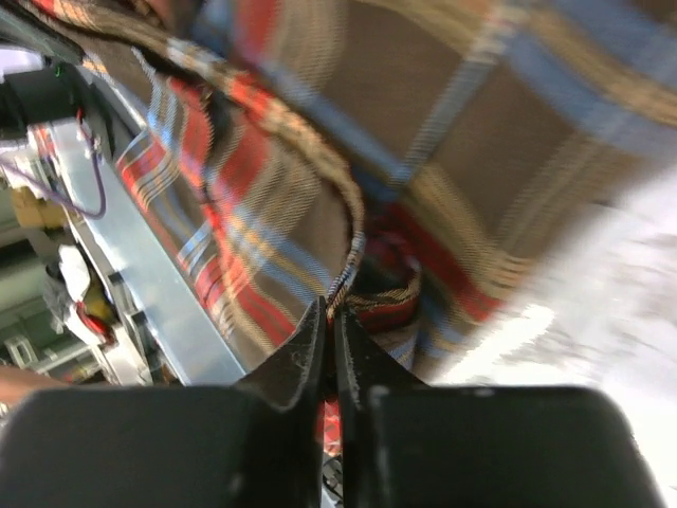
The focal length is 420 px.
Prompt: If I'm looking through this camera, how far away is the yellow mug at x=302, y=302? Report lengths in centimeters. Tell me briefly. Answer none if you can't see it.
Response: none

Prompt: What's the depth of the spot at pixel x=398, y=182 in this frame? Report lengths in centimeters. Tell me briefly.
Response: 14.2 cm.

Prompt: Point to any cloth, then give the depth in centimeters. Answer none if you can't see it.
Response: x=381, y=287, 14.8 cm

